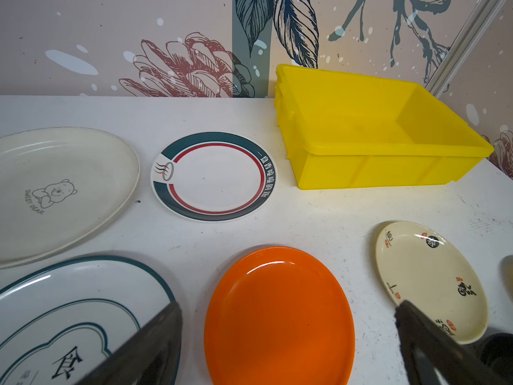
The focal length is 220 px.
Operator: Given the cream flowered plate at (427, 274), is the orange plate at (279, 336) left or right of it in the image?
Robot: left
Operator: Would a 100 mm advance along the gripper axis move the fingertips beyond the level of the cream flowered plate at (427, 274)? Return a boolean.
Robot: false
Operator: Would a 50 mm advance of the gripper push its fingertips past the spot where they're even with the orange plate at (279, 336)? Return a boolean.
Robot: false
